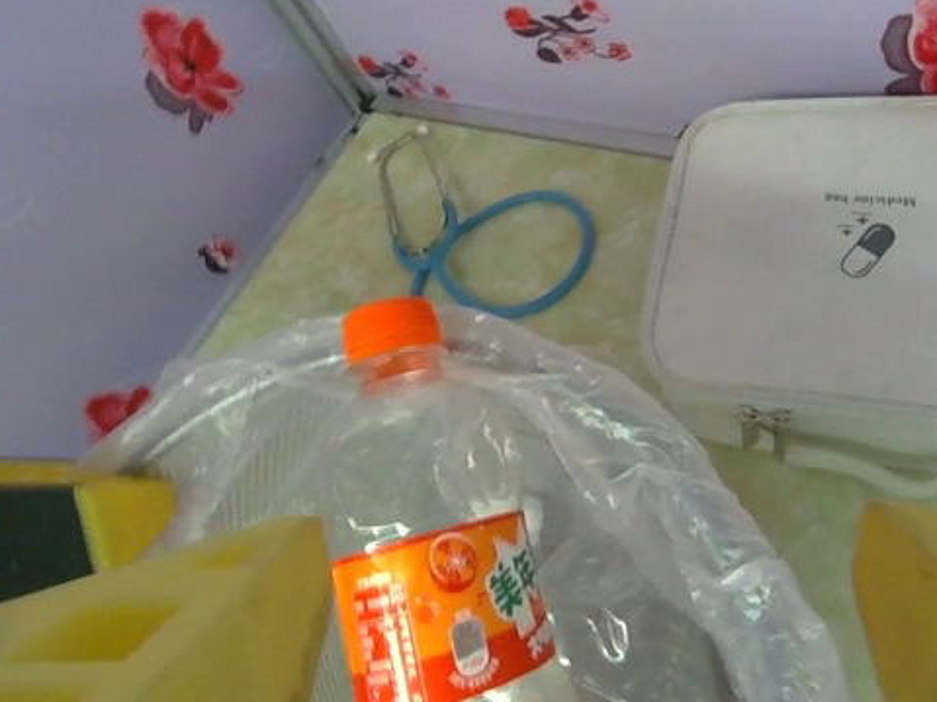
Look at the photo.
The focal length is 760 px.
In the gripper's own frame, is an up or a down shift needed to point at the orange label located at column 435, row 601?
Move the gripper down.
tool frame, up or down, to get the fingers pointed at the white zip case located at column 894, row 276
It's down.
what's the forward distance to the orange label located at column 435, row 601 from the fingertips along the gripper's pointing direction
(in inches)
Around 2.7 in to go.
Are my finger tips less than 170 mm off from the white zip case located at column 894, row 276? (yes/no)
no
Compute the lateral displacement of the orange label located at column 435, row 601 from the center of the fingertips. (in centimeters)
About 3.8 cm left.
